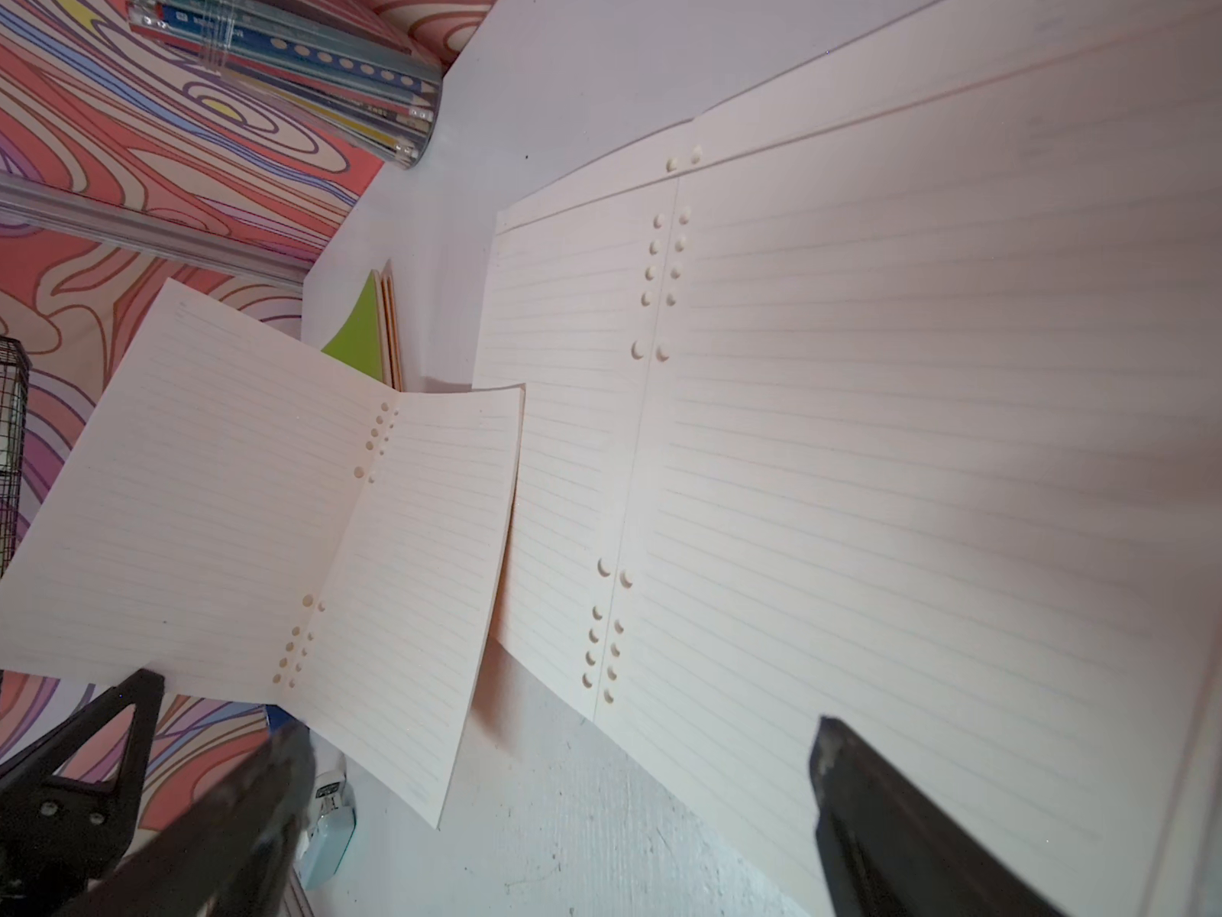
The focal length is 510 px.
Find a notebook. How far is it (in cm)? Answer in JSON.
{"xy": [261, 545], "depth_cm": 33.0}
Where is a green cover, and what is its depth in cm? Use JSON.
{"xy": [353, 345], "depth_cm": 49.4}
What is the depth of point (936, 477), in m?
0.133
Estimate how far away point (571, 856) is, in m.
0.232
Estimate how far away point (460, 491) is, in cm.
31.7
